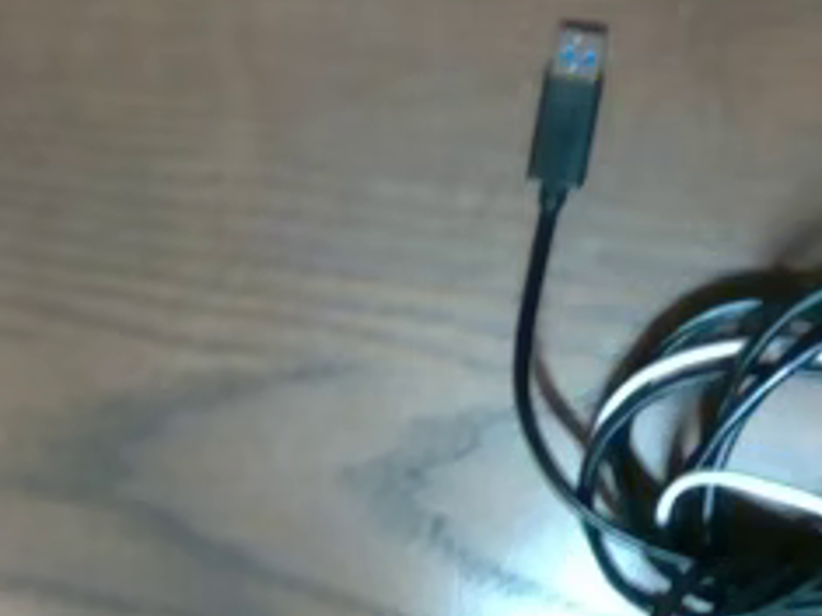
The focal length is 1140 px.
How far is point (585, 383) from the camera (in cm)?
31.1
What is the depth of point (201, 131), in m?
0.307
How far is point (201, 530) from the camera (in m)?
0.328
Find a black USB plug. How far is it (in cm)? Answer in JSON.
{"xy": [578, 54], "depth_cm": 29.3}
